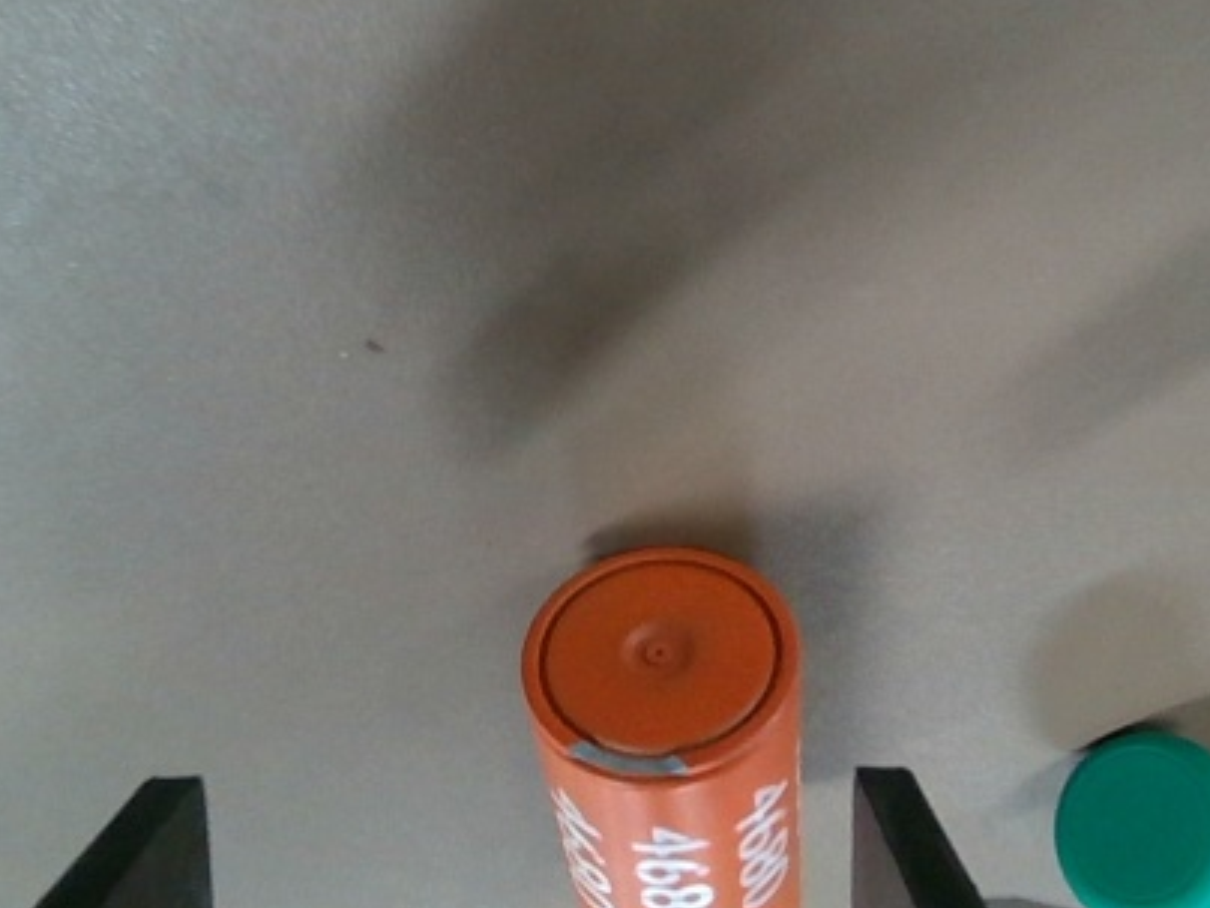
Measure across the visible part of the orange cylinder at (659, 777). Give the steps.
Real size ~ 4.1 cm
Edges: (546, 777), (798, 777)
Size in pixels = 798 - 546 = 252 px
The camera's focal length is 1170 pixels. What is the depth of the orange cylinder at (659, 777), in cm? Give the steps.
Distance = focal length * real size / size in pixels = 1170 * 4.1 / 252 = 19.0 cm
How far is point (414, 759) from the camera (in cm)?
24.4
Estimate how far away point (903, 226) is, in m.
0.16
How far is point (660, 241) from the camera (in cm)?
16.6
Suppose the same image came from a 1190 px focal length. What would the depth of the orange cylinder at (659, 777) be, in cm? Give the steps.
Distance = focal length * real size / size in pixels = 1190 * 4.1 / 252 = 19.4 cm
